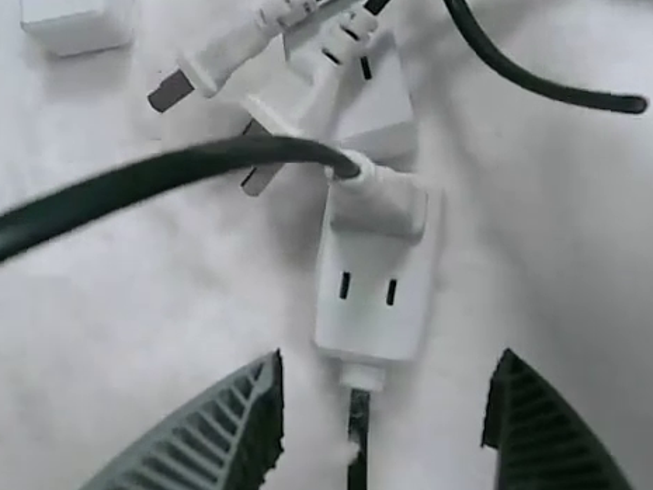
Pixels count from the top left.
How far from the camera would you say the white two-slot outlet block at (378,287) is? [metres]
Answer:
0.153 metres
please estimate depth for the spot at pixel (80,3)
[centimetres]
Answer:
18.0 centimetres
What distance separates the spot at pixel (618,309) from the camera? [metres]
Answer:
0.154 metres
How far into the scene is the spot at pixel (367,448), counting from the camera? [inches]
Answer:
6.3 inches
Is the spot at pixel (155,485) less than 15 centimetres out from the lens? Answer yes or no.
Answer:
Yes
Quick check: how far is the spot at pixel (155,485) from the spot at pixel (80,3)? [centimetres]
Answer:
14.2 centimetres
